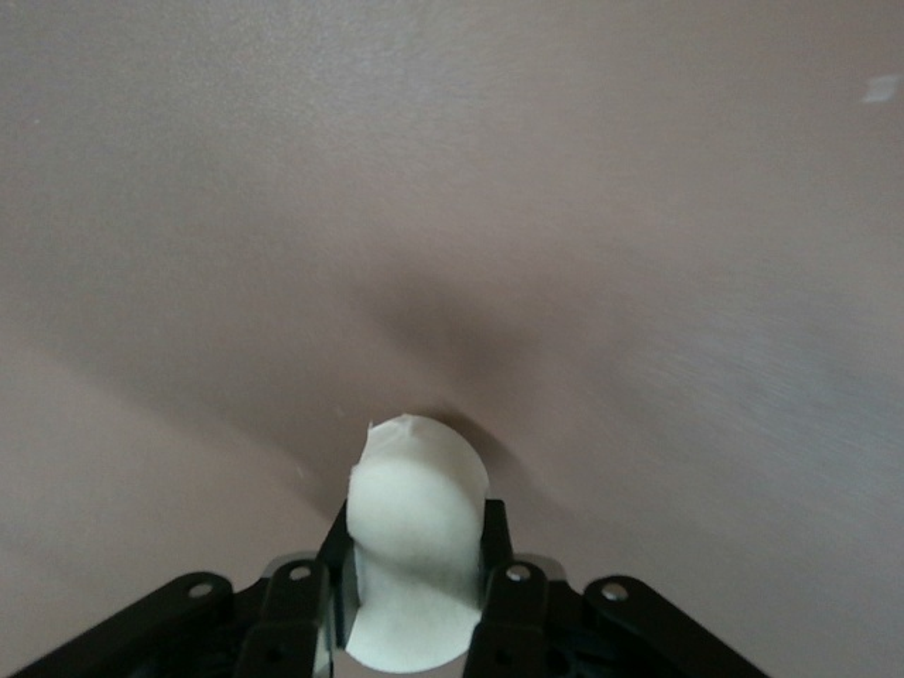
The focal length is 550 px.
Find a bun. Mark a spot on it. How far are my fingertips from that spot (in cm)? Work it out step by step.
Where the fingertips would meet: pixel (422, 552), depth ≈ 16.4 cm
Bun: pixel (417, 524), depth ≈ 13.3 cm
Forward = object depth - fingertip depth = 13.3 - 16.4 = -3.1 cm
Right of the fingertips ≈ 0.1 cm
Down from the fingertips ≈ -1.9 cm
Distance = √(forward² + right² + down²) = √((-3.1)² + 0.1² + (-1.9)²) = 3.6 cm
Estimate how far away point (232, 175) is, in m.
0.158
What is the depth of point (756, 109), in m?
0.141
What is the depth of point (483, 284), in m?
0.160
